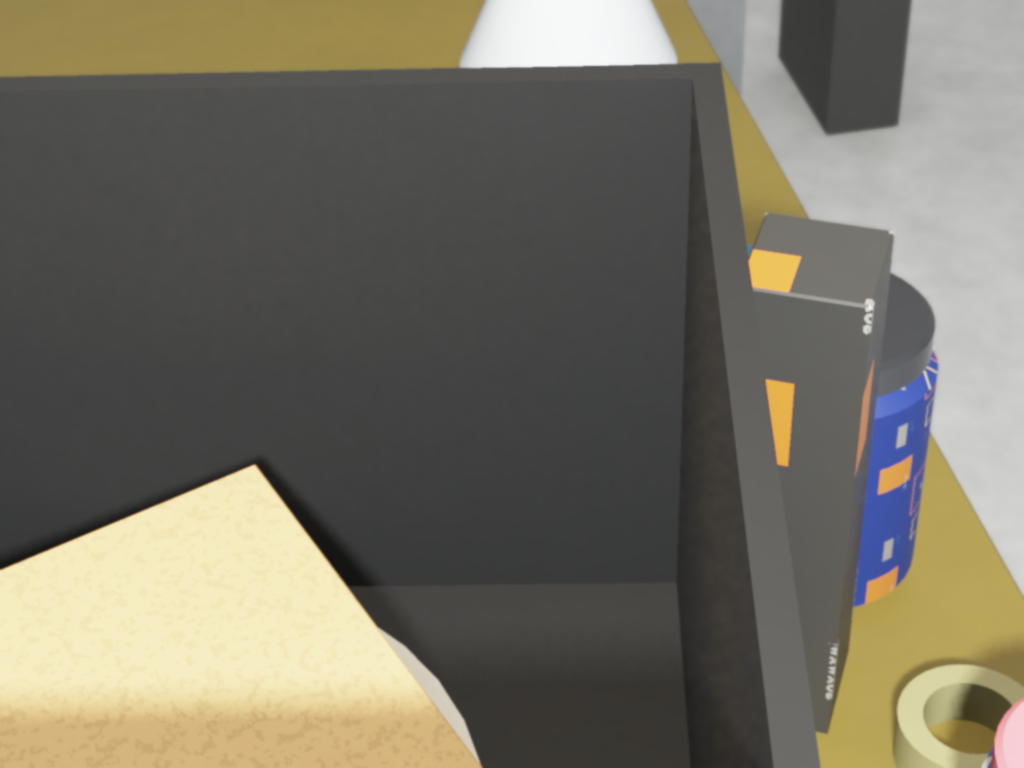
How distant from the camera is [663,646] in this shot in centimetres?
71.9

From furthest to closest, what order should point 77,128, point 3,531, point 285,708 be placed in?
point 3,531, point 77,128, point 285,708

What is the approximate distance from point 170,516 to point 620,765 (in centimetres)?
17.7

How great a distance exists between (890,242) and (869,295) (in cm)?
2.9

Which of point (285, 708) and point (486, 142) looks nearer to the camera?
point (285, 708)

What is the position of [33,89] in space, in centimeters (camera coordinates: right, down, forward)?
(-14.9, -9.2, 61.6)

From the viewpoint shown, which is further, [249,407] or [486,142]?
[249,407]

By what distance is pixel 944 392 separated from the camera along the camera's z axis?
1859mm

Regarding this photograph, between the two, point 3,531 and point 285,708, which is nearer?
point 285,708

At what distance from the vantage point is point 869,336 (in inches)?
22.78

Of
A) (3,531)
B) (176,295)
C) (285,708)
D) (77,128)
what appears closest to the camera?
(285,708)

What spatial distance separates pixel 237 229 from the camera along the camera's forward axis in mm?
647

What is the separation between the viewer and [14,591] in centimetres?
60.8

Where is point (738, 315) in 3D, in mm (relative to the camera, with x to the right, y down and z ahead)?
(59, -18, 513)

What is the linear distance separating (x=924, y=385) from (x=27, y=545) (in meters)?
0.334

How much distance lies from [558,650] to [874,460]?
134mm

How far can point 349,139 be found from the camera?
625 millimetres

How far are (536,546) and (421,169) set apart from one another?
0.556ft

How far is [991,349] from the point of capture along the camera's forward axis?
75.11 inches

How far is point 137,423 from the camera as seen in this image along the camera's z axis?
2.294ft

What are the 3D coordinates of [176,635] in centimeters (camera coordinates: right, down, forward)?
(-10.1, 7.6, 59.6)

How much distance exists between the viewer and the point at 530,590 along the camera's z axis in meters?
0.744

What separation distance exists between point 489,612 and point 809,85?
161.0 centimetres
